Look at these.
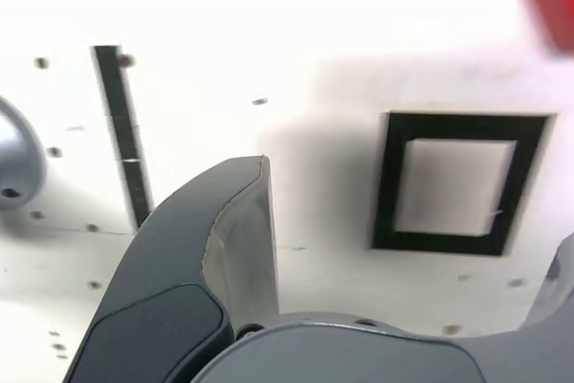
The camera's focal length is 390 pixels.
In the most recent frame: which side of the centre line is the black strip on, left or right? right
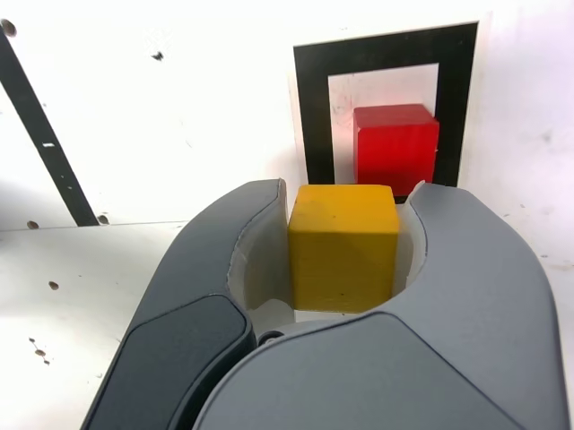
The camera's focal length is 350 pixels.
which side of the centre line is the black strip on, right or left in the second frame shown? left
